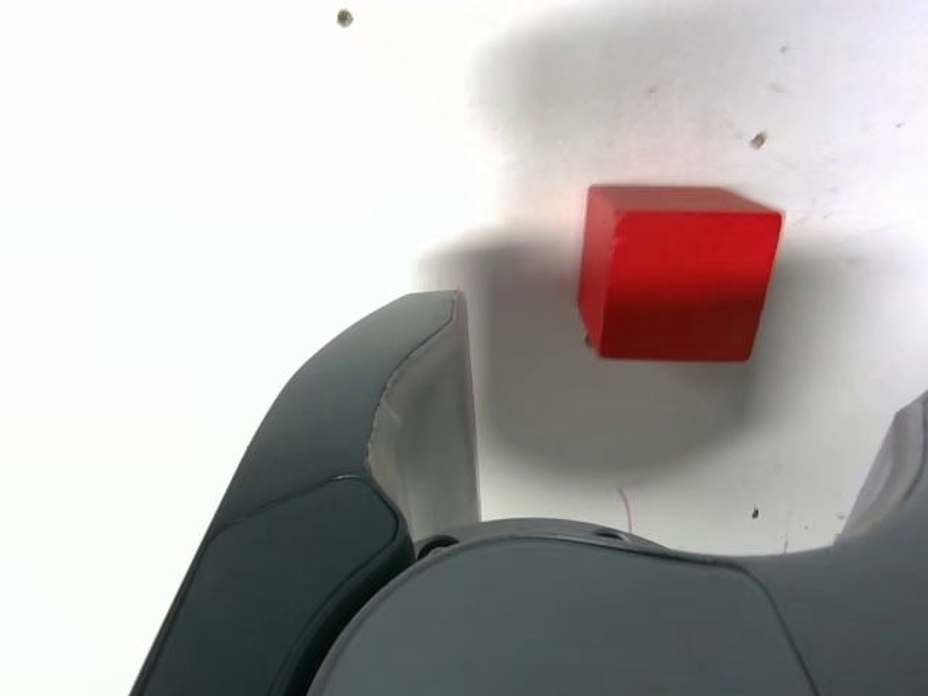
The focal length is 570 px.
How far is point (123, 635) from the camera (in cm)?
26.1
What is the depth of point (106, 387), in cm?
20.6
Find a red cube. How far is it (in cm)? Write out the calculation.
Location: (677, 260)
Edge pixels: (582, 268), (768, 279)
Span in the image = √((768 − 582)² + (279 − 268)²) = 186 px
Actual span ≈ 5.0 cm
Depth = focal length × actual span ÷ span in the image = 570 × 5.0 ÷ 186 = 15.3 cm
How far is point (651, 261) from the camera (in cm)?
14.1
